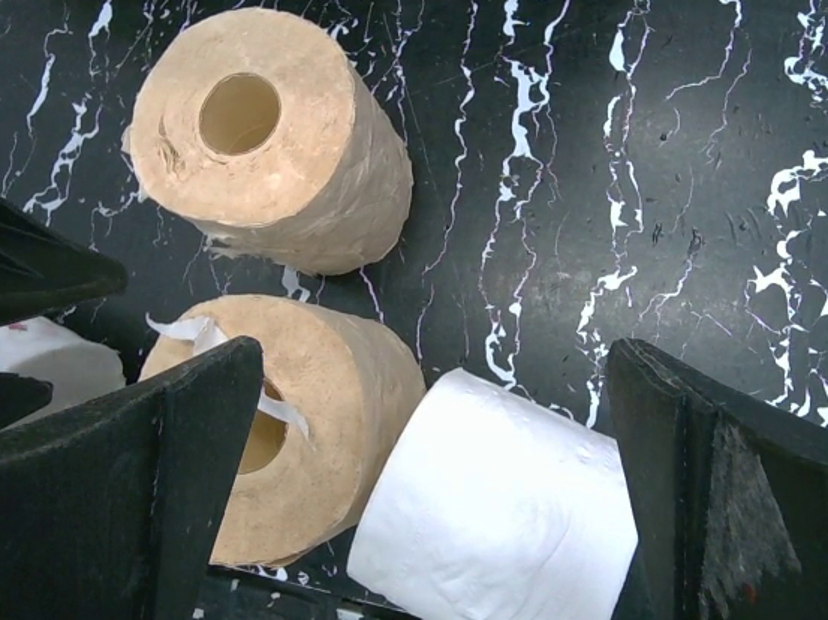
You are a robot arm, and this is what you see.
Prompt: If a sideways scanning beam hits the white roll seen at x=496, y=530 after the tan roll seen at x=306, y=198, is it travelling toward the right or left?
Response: right

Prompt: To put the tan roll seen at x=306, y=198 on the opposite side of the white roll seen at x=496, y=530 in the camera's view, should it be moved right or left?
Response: right

